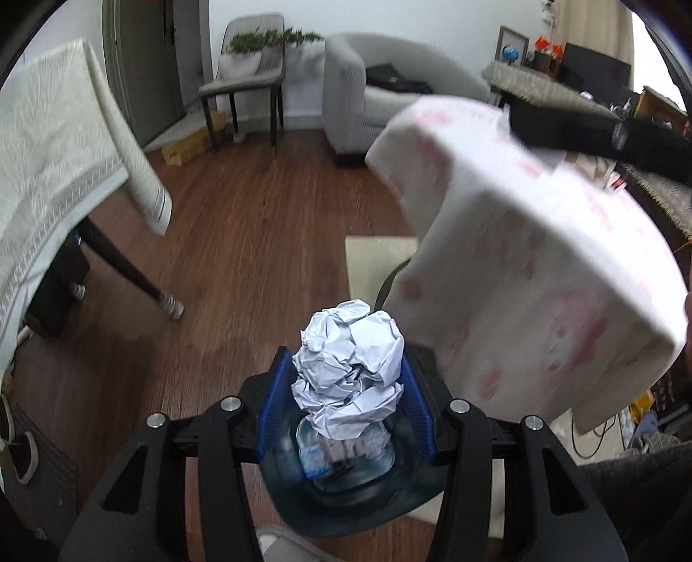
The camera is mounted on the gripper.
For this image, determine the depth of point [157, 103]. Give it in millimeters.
1456 millimeters
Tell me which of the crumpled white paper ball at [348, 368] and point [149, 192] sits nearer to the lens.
the crumpled white paper ball at [348, 368]
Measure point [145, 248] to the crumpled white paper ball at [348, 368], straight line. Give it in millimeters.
1046 millimeters
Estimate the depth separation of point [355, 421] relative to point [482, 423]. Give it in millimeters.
29 millimeters
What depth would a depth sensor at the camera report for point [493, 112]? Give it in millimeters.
331 millimeters
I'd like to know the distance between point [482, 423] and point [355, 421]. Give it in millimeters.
48 millimeters
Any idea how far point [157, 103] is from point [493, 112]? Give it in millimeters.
2548 millimeters
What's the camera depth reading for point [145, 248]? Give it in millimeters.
798 millimeters
